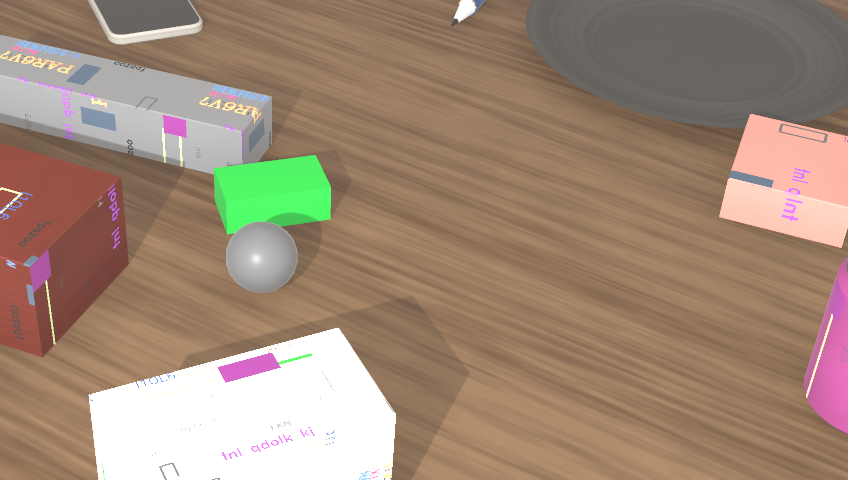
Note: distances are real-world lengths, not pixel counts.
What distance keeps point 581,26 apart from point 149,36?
320 millimetres

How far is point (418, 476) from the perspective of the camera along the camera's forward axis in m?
0.658

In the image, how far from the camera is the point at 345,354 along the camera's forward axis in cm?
62.0

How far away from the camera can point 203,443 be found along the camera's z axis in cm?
57.0

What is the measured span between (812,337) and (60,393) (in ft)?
1.342

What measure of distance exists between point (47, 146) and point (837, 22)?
23.29 inches

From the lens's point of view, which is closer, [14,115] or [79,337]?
[79,337]

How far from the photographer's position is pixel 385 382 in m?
0.710

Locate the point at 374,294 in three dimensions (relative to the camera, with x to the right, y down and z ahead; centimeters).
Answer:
(-2.8, 3.1, 76.7)

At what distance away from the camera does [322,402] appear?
1.948 ft

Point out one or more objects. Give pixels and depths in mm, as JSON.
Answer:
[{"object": "box", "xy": [131, 107], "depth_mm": 840}, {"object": "block", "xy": [272, 193], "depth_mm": 798}]

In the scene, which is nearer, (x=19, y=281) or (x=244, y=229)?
(x=19, y=281)

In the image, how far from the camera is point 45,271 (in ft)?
2.254

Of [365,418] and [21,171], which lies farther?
[21,171]

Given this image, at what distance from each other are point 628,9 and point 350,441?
22.57 inches

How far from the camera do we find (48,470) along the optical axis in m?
0.647

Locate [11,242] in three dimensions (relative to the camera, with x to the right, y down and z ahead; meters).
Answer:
(-0.208, 0.001, 0.685)

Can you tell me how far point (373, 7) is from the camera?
3.425 ft
